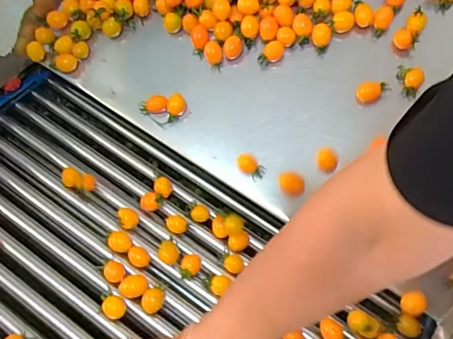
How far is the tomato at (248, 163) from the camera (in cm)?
57.1
